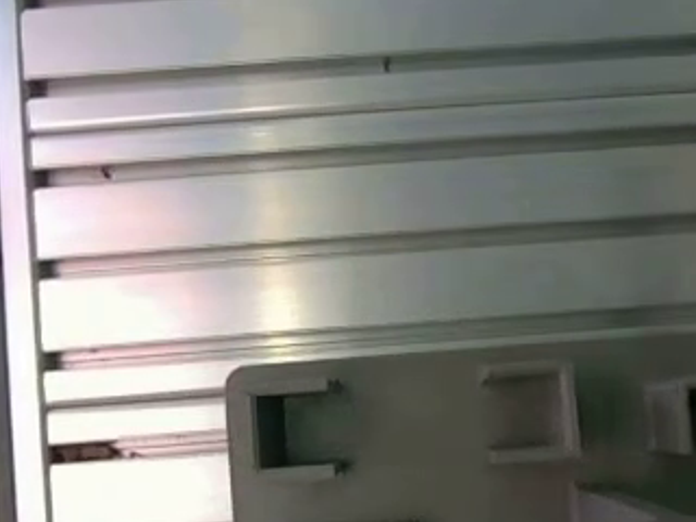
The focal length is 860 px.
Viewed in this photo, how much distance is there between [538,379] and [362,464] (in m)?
0.082

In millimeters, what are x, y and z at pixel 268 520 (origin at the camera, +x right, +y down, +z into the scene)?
(-33, 109, 355)

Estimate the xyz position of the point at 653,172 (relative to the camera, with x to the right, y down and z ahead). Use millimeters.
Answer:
(134, -39, 373)

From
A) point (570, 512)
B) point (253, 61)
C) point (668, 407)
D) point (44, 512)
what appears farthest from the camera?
point (253, 61)

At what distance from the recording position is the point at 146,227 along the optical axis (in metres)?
0.386

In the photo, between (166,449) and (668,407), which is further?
(166,449)

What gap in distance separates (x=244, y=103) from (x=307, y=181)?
4.4 cm

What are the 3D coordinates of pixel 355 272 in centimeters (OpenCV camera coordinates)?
(0.4, 0.6, 37.6)

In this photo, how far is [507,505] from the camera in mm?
348

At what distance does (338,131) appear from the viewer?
0.387 meters

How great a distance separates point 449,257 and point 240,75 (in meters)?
0.121

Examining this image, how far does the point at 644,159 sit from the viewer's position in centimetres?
37.5

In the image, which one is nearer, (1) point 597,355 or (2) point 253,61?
(1) point 597,355

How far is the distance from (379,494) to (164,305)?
123 mm

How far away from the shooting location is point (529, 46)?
1.270 feet

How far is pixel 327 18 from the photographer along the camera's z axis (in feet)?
1.298

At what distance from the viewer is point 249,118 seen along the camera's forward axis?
1.283ft

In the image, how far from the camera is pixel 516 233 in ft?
1.232

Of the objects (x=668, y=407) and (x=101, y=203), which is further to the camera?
(x=101, y=203)

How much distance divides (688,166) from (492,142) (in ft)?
0.285

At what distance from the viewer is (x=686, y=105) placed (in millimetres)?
377

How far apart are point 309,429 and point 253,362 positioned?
0.039 m

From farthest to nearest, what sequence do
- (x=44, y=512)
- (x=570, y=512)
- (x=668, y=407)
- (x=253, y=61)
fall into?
(x=253, y=61), (x=44, y=512), (x=570, y=512), (x=668, y=407)
